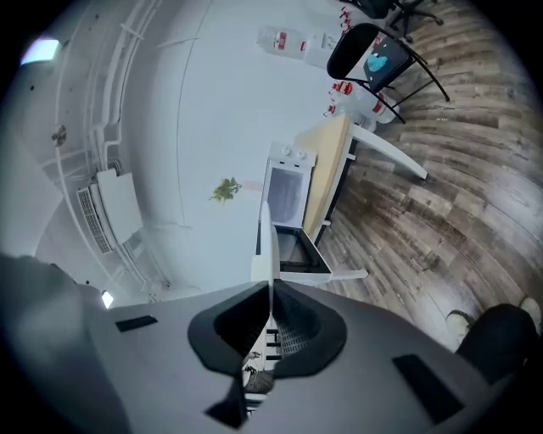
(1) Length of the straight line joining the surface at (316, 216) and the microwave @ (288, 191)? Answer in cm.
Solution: 20.7 centimeters
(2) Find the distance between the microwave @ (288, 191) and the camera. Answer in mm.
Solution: 678 millimeters
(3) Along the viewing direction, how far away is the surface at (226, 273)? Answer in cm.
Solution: 235.7 centimeters
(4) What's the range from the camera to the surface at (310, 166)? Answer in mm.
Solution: 620 millimeters
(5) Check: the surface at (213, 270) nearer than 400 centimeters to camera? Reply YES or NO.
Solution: YES
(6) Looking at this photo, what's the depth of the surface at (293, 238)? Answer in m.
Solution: 0.587 meters
